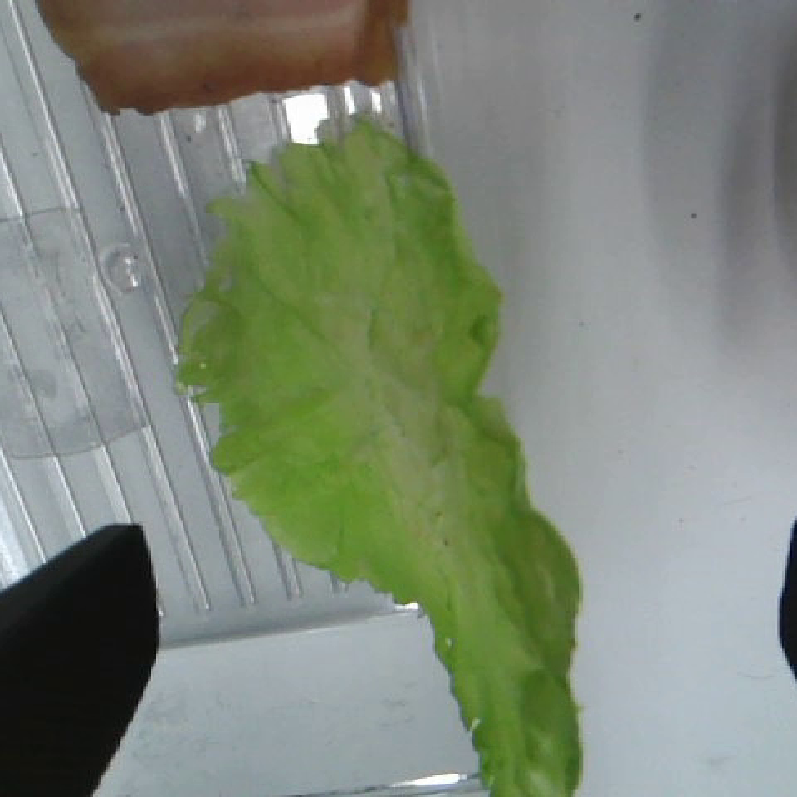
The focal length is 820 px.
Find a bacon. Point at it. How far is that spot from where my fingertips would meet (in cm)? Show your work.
Where the fingertips would meet: at (467, 577), depth: about 12.1 cm
Bacon: at (148, 57), depth: about 14.3 cm
Ahead = object depth - fingertip depth = 14.3 - 12.1 = 2.2 cm
Right of the fingertips: about -5.5 cm
Down from the fingertips: about -8.4 cm
Distance = sqrt(ahead^2 + right^2 + down^2) = sqrt(2.2^2 + (-5.5)^2 + (-8.4)^2) = 10.3 cm
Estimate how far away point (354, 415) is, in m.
0.155
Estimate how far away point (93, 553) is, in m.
0.105
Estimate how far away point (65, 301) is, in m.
0.168
